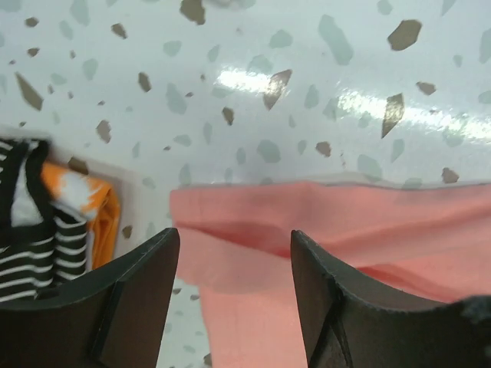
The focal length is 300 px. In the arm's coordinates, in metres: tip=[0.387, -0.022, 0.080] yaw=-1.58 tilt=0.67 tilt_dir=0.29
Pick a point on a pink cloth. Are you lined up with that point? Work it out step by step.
Pink cloth: pixel (422, 241)
Going straight down, the gripper lands at: (259, 201)
Gap right in the picture: about 0.109 m
Gap up in the picture: about -0.021 m
Picture right, in the arm's axes = (cos(yaw), sin(yaw)) = (cos(-1.58), sin(-1.58)) = (-0.009, -1.000)
Picture up, in the arm's axes = (-sin(yaw), cos(yaw)) = (1.000, -0.009)
Move = gap right * picture right + gap up * picture up = 0.109 * (-0.009, -1.000) + (-0.021) * (1.000, -0.009) = (-0.022, -0.109) m
New position = tip + move = (0.387, -0.022) + (-0.022, -0.109) = (0.365, -0.131) m
Length of the move = sqrt((-0.022)^2 + (-0.109)^2) = 0.111 m
Lined up (within 0.02 m)? 0.111 >= 0.02, so no
